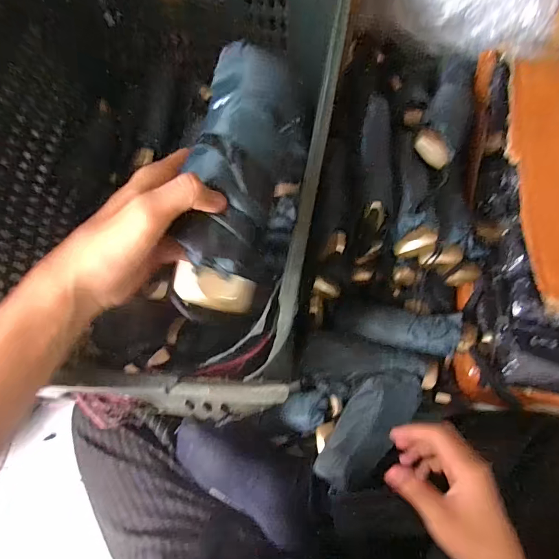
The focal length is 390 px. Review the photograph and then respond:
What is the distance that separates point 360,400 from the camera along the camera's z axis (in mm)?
462

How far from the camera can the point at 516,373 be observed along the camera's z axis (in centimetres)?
42.3

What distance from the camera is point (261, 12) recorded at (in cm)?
57.8

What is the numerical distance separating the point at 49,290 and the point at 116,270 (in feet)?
0.12

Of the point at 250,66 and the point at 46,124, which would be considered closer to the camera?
the point at 250,66

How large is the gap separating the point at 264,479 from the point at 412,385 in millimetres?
238

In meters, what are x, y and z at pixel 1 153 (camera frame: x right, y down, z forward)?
(-0.336, -0.150, 0.525)

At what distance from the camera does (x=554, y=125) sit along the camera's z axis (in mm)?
541

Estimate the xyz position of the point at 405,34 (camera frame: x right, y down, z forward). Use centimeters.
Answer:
(22.5, -42.5, 71.4)

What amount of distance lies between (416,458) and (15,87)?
64.8 cm

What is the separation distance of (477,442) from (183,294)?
465 millimetres

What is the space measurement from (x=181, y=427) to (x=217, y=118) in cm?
40.5

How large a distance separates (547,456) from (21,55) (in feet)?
2.76

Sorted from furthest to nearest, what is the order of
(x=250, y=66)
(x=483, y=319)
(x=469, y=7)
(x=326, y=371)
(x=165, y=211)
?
(x=469, y=7) > (x=326, y=371) > (x=483, y=319) > (x=250, y=66) > (x=165, y=211)

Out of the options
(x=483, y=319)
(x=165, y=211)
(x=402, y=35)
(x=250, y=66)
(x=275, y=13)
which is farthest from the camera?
(x=402, y=35)

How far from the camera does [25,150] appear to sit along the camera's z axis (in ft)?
1.84

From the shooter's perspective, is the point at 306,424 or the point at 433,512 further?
the point at 306,424

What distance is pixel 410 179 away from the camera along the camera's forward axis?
0.47 m

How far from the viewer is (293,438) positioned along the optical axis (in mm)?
528

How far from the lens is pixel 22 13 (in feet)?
1.78

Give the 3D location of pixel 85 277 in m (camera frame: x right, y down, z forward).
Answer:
(-0.113, 0.001, 0.243)

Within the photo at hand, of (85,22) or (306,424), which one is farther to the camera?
(85,22)

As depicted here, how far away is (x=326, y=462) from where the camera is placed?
1.555ft
